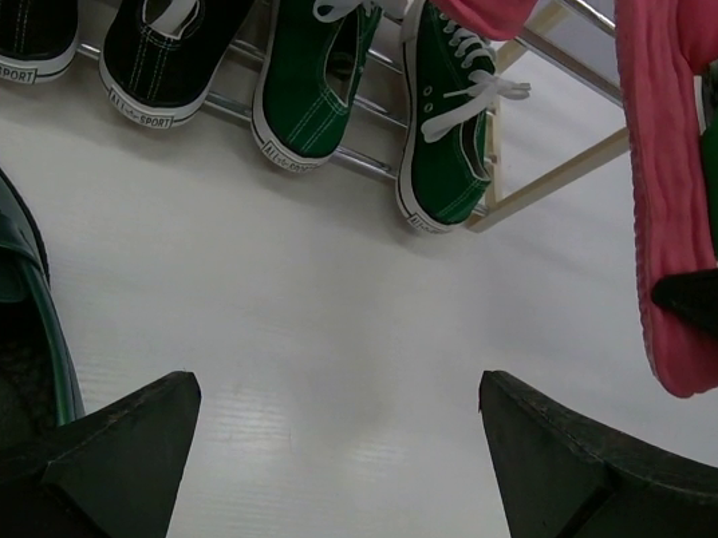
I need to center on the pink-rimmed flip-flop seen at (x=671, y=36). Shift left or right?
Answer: I'm going with right.
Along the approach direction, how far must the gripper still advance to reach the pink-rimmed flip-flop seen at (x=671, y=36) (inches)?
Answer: Roughly 7.1 inches ahead of the tips.
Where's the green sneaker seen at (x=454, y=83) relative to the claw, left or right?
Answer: I'm going with right.
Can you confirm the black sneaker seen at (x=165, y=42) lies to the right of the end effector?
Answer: No.
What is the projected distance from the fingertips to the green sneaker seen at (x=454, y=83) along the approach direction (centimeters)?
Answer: Approximately 32.8 centimeters.
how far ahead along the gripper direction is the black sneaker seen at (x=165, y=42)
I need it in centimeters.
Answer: I'd say 21.4 centimeters.
